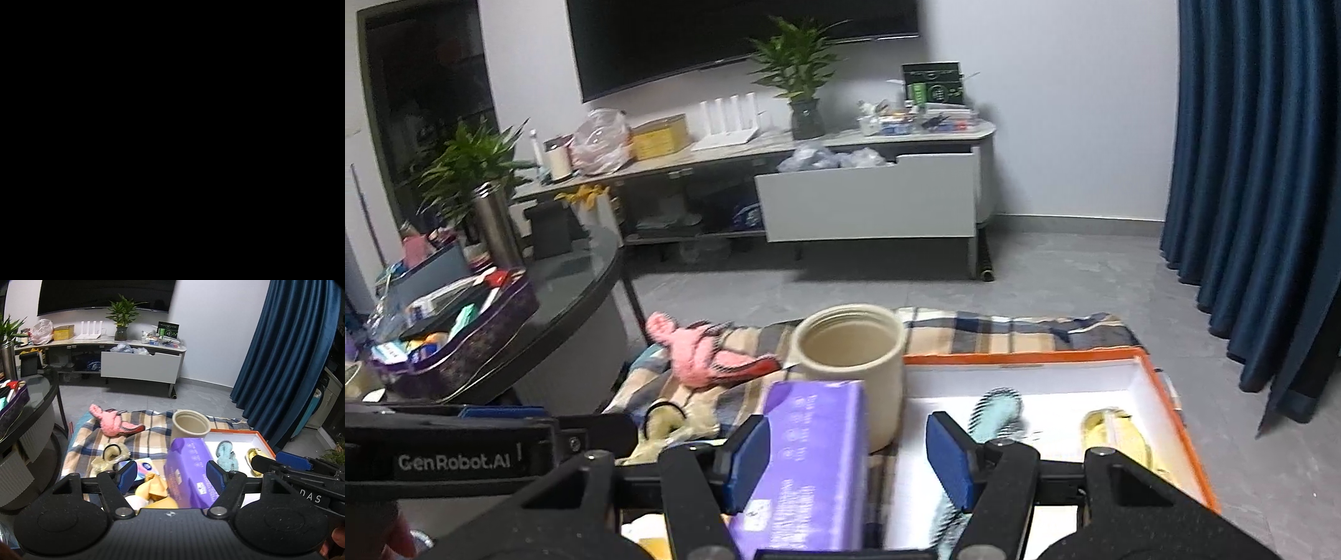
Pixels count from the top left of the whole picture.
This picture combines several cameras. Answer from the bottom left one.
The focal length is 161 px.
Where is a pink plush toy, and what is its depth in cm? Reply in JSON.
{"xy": [114, 423], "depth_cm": 39.5}
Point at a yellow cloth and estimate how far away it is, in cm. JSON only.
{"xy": [154, 486], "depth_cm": 27.9}
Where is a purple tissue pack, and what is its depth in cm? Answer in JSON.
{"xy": [189, 471], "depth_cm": 25.6}
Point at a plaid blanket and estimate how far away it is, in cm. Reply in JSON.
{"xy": [86, 448], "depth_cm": 35.8}
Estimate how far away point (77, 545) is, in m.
0.04
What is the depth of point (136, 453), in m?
0.39
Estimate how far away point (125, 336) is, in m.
1.18
